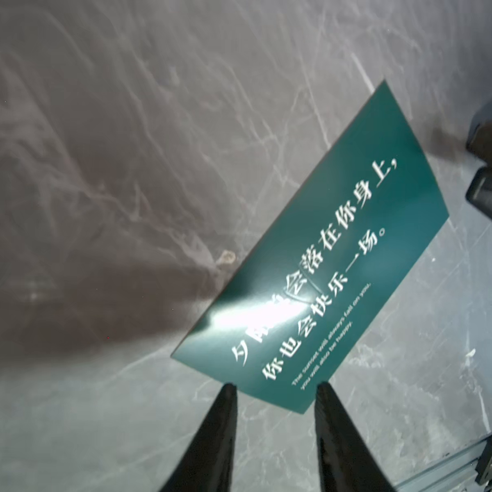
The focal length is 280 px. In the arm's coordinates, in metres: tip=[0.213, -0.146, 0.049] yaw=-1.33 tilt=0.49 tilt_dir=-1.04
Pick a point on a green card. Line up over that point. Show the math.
Green card: at (274, 335)
Where the gripper would land: (242, 334)
Offset right in the picture ~ 0.017 m
Offset up in the picture ~ -0.006 m
Picture right, in the arm's axes = (cos(yaw), sin(yaw)) = (cos(-1.33), sin(-1.33)) = (0.238, -0.971)
Picture up, in the arm's axes = (-sin(yaw), cos(yaw)) = (0.971, 0.238)
Move = offset right * picture right + offset up * picture up = 0.017 * (0.238, -0.971) + (-0.006) * (0.971, 0.238) = (-0.002, -0.018) m
Goal = tip + move = (0.213, -0.146) + (-0.002, -0.018) = (0.211, -0.164) m
Length of the move = sqrt((-0.002)**2 + (-0.018)**2) = 0.018 m
Lined up before the move (within 0.02 m)? 0.018 < 0.02, so yes
